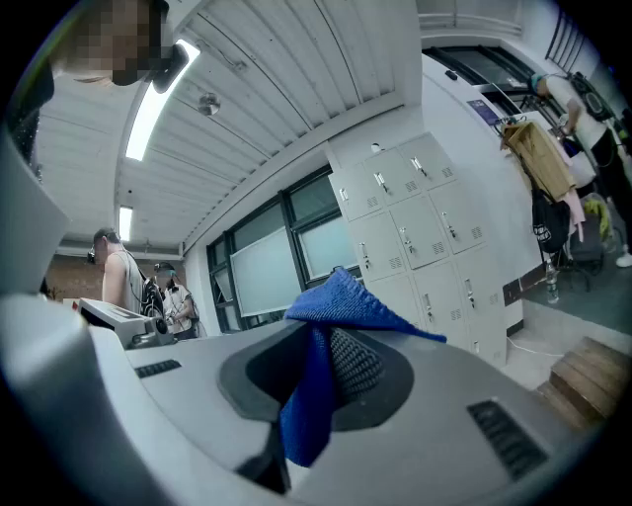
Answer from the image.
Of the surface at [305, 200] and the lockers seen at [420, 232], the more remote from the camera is the surface at [305, 200].
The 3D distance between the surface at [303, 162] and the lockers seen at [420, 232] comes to 1.79 metres.
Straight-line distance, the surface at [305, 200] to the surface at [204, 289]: 3.26 metres.
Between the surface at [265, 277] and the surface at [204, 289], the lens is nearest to the surface at [265, 277].
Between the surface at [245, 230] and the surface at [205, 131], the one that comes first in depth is the surface at [205, 131].
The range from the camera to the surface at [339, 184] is 1.12 metres.
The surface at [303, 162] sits 1.94 metres from the camera.
